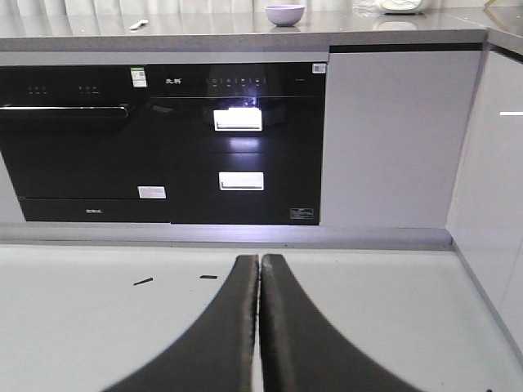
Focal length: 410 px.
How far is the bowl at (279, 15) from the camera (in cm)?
133.9
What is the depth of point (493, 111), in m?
1.162
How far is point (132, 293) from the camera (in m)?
1.423
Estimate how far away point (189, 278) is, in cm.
148.1
